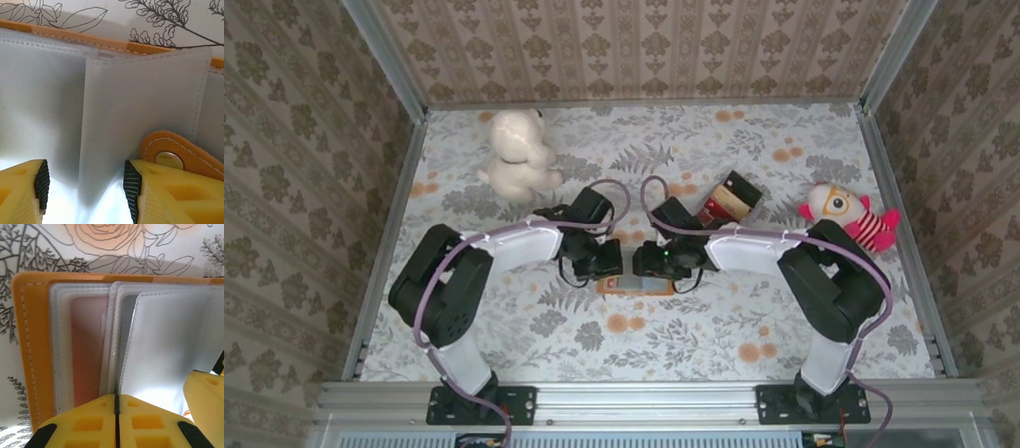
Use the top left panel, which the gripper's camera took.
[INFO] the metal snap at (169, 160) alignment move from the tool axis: right: 0.026 meters / up: 0.015 meters
